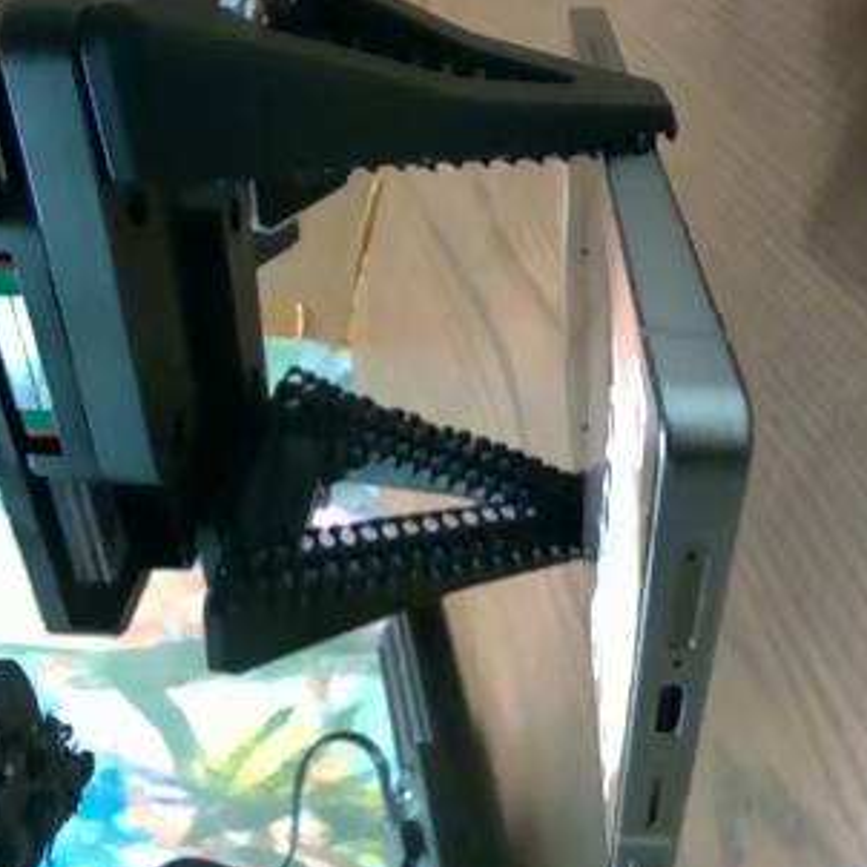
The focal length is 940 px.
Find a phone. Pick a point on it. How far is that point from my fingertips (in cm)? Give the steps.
Where the fingertips would meet: at (474, 708), depth ≈ 9.5 cm
Phone: at (661, 411), depth ≈ 8.4 cm
Ahead = object depth - fingertip depth = 8.4 - 9.5 = -1.1 cm
Right of the fingertips ≈ 1.7 cm
Down from the fingertips ≈ -3.1 cm
Straight-line distance = √(ahead² + right² + down²) = √((-1.1)² + 1.7² + (-3.1)²) = 3.7 cm
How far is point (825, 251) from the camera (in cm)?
24.5
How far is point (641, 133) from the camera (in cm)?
13.5
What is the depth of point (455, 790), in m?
0.421
